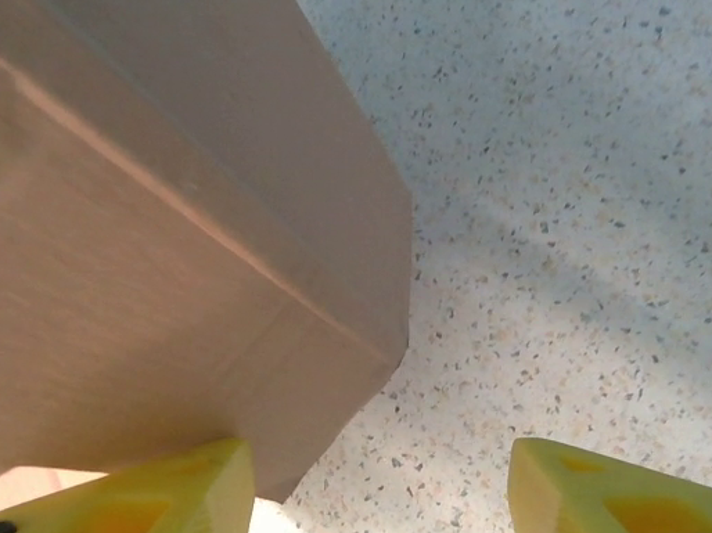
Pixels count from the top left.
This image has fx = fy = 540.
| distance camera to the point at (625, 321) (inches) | 8 |
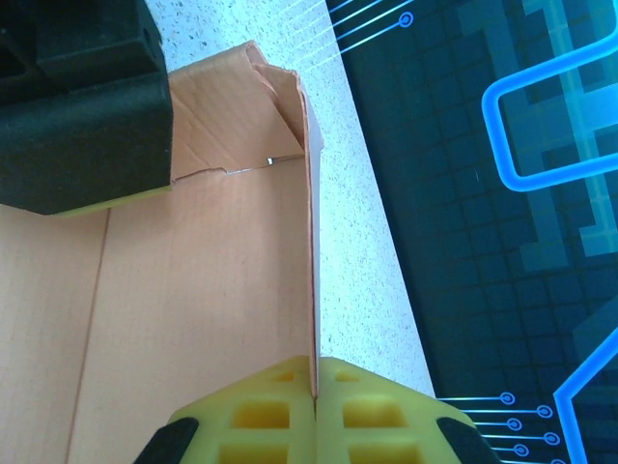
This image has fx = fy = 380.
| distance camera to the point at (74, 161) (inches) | 3 |
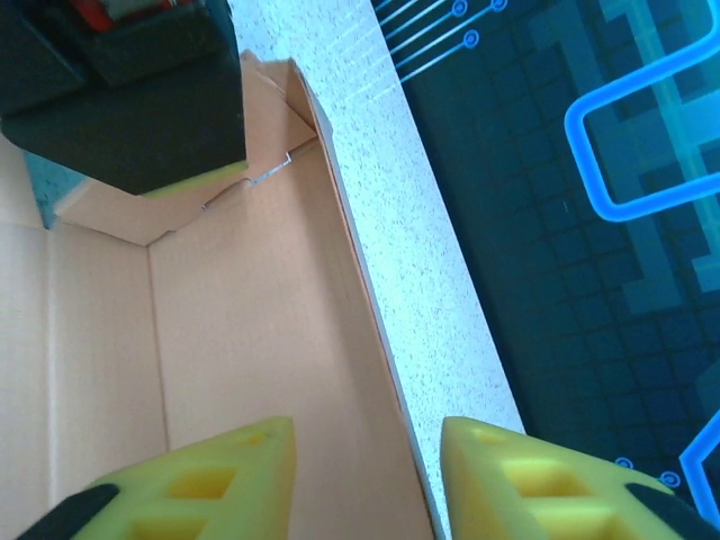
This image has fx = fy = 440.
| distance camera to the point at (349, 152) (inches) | 15 |
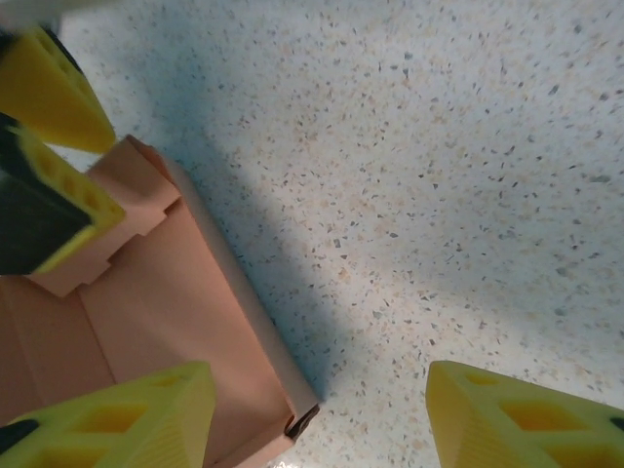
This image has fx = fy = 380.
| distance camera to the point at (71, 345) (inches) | 8 |
